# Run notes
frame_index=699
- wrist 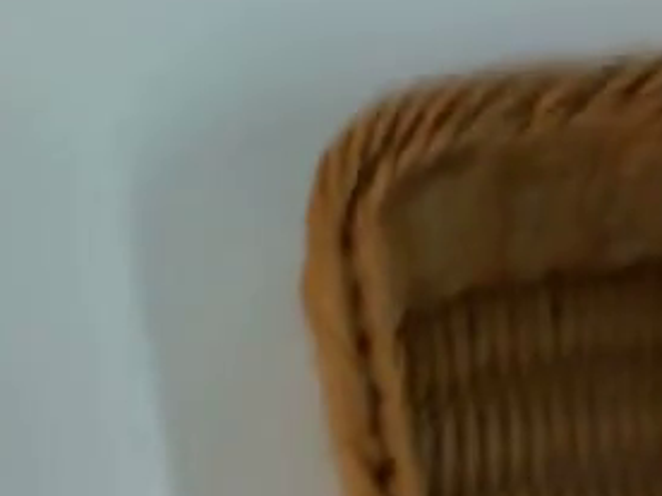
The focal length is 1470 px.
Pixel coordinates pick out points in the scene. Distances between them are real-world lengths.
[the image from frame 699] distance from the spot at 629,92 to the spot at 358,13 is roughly 0.089 m
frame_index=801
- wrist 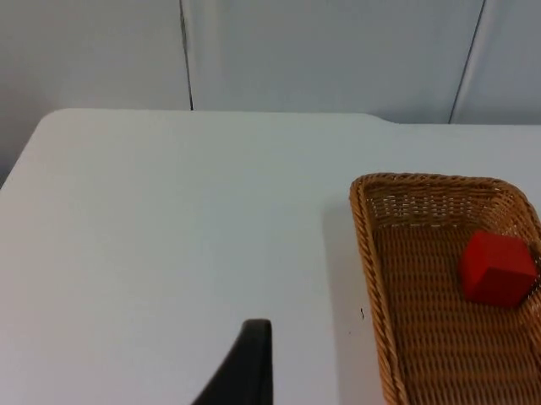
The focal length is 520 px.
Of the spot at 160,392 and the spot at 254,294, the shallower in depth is the spot at 160,392.
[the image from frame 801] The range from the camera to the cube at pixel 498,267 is 0.472 m.
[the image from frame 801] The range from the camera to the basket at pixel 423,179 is 0.567 m.
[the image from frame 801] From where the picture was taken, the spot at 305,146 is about 0.724 m away.
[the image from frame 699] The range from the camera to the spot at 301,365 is 0.349 m.
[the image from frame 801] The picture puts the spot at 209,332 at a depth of 0.487 m.
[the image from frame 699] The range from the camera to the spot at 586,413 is 0.352 m.
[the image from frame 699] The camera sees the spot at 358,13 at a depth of 0.380 m.
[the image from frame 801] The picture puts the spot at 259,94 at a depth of 0.768 m.
